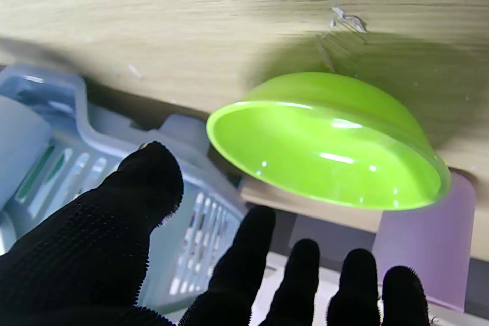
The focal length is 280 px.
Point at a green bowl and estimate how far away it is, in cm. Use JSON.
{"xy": [317, 134], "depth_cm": 22.3}
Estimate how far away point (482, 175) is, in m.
0.216
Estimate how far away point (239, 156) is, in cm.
21.8
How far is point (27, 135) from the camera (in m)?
0.253
